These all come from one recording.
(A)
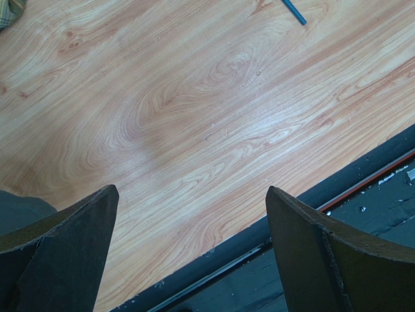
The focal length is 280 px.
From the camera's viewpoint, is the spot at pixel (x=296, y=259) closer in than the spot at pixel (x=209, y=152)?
yes
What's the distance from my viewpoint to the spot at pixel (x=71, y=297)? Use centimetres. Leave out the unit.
9.1
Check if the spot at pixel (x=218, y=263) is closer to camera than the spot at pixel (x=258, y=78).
no
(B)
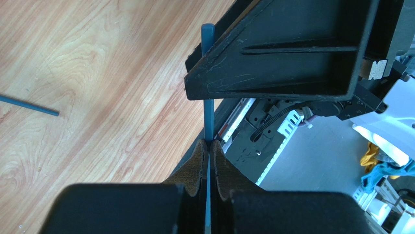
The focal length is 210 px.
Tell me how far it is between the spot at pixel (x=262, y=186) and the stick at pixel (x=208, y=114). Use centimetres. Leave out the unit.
31.8
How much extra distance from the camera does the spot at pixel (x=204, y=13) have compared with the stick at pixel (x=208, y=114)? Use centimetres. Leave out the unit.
14.6
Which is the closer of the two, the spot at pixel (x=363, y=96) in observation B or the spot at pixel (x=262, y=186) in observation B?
spot at pixel (x=363, y=96) in observation B
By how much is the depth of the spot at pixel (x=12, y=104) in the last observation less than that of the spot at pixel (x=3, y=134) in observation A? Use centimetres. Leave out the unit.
7.1
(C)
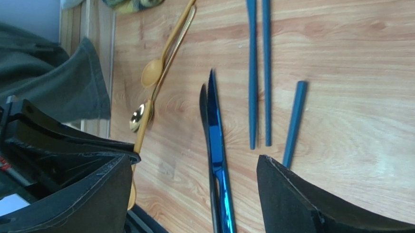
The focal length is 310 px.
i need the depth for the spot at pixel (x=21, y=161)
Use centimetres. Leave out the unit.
24.4
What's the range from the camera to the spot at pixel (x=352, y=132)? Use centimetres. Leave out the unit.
22.4
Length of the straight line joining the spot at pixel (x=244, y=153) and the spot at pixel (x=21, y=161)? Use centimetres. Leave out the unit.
20.1
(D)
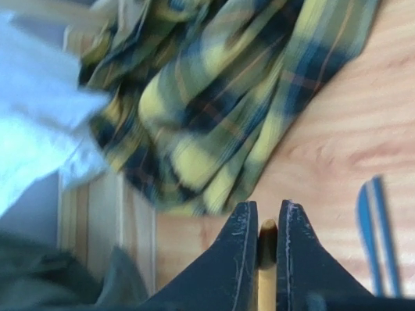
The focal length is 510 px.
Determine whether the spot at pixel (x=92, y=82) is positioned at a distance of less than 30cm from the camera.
no
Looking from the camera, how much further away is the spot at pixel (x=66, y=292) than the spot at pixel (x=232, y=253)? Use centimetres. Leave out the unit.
56.5
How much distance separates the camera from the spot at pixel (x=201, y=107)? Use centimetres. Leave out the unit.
53.5
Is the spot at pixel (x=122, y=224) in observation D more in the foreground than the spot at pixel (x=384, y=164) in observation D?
no
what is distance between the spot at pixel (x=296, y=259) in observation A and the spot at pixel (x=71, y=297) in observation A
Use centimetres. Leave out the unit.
8.1
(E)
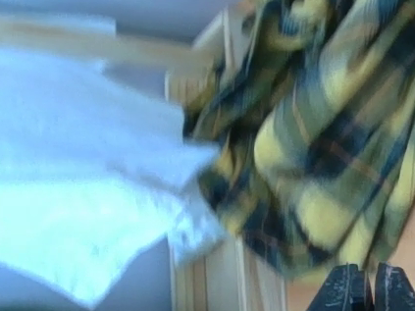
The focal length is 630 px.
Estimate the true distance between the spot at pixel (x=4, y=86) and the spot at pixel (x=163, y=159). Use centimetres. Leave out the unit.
21.1
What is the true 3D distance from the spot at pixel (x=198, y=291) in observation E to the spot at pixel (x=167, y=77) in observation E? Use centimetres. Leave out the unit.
29.6
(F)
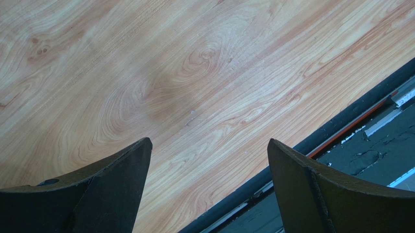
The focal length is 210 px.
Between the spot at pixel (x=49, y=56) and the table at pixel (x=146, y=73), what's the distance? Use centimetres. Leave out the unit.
9.6
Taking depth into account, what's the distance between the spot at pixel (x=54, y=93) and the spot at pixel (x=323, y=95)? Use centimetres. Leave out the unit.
31.4
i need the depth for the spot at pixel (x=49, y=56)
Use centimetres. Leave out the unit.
21.0
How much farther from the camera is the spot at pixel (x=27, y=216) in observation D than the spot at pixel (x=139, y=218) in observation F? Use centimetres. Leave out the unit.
59.2
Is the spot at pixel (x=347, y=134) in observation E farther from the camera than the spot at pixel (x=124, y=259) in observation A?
yes
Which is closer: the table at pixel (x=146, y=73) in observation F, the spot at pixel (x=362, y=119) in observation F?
table at pixel (x=146, y=73) in observation F
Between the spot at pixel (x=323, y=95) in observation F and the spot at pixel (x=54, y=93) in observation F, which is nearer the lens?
spot at pixel (x=54, y=93) in observation F
